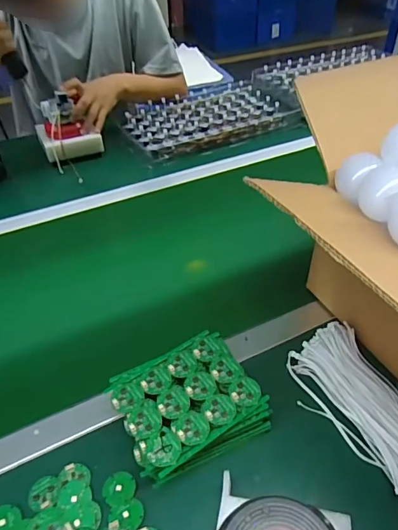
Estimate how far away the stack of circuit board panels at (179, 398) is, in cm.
49.2
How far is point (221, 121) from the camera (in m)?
1.037
